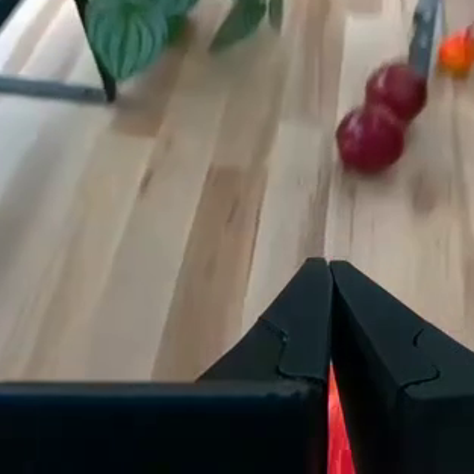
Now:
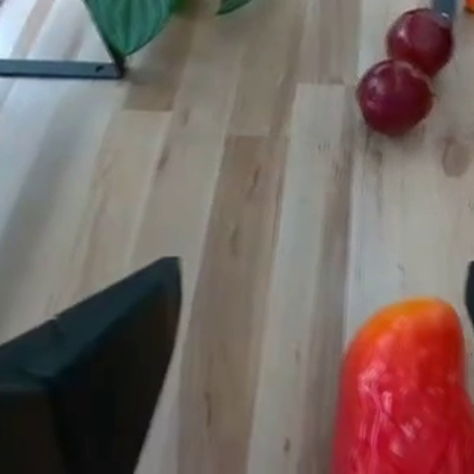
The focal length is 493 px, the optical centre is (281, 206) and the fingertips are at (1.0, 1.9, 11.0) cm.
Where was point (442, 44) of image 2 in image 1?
[416, 96]
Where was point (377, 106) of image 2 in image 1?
[354, 147]
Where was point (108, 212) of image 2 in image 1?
[87, 229]
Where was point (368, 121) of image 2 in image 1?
[345, 161]
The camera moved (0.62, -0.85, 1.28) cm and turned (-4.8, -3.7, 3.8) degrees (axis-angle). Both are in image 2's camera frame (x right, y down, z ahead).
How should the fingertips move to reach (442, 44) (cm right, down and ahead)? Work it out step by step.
Match in image 1: (416, 96)
Lens distortion: small
Without the rotation = (416, 96) rotated by (4.8, 3.7, -3.8) degrees = (445, 39)
Disparity in y = 39 - 44 = -5 px, too small to triangulate
Depth: about 32.5 cm
Right of the camera = (x - centre x) * depth / focal length = (442 - 281) * 32.5 / 493 = 10.6 cm
Down from the camera = (y - centre y) * depth / focal length = (44 - 206) * 32.5 / 493 = -10.7 cm
Offset = (right, down, depth) - fingertips = (10.6, -10.7, 32.5) - (1.0, 1.9, 11.0) = (9.6, -12.6, 21.5) cm
Between the fingers? no
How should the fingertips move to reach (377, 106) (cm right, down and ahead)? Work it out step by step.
Match in image 1: (354, 147)
Lens distortion: small
Without the rotation = (354, 147) rotated by (4.8, 3.7, -3.8) degrees = (383, 98)
Disparity in y = 98 - 106 = -8 px, too small to triangulate
Depth: about 30.8 cm
Right of the camera = (x - centre x) * depth / focal length = (377 - 281) * 30.8 / 493 = 6.0 cm
Down from the camera = (y - centre y) * depth / focal length = (106 - 206) * 30.8 / 493 = -6.2 cm
Offset = (right, down, depth) - fingertips = (6.0, -6.2, 30.8) - (1.0, 1.9, 11.0) = (5.0, -8.1, 19.8) cm
Between the fingers? no
